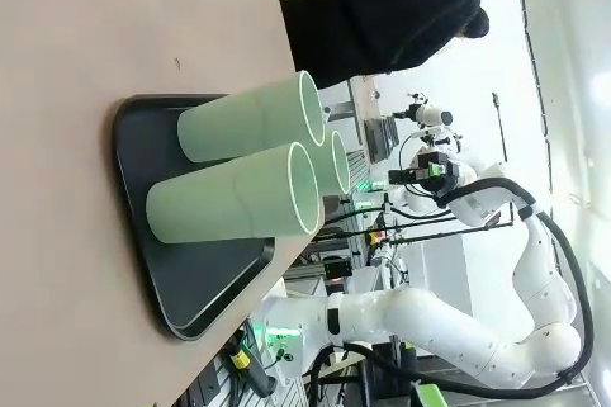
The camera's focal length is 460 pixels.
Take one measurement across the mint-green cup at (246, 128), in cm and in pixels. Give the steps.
True size ≈ 16.9 cm
Opposite edges: (183, 149), (320, 105)
Size in pixels = √((320 − 183)² + (149 − 105)²) = 144 px
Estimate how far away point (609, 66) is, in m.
2.631
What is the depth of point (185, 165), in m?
0.528
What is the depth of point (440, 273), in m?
2.521
